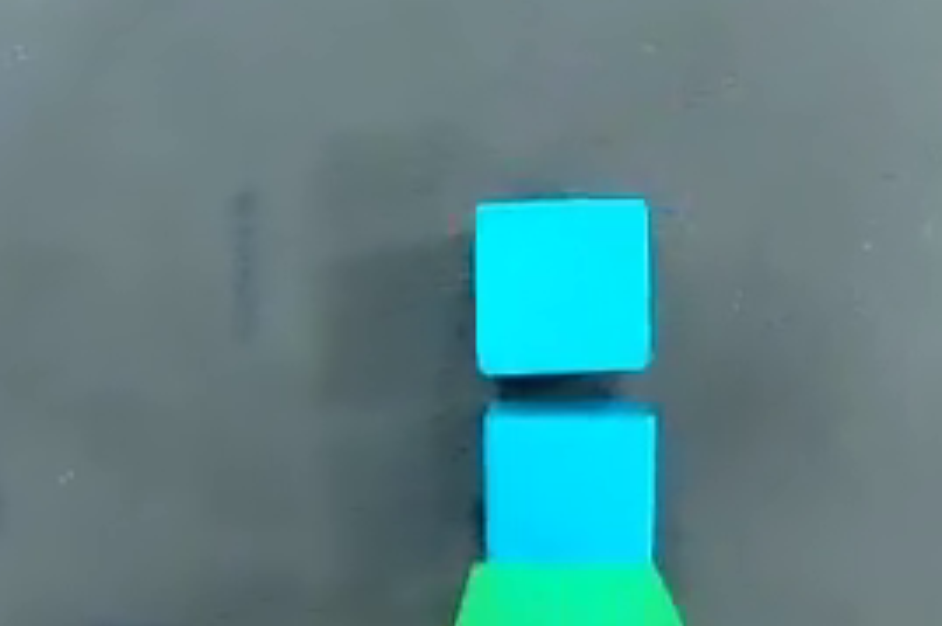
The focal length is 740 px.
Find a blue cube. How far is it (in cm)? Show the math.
Pixel: (558, 264)
Edges: (478, 290), (650, 284)
Apparent span = √((650 − 478)² + (290 − 284)²) = 172 px
Real span ≈ 3.0 cm
Depth = focal length × real span / apparent span = 740 × 3.0 / 172 = 12.9 cm
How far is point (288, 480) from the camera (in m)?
0.153
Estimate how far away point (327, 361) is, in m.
0.153
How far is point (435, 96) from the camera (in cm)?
15.2
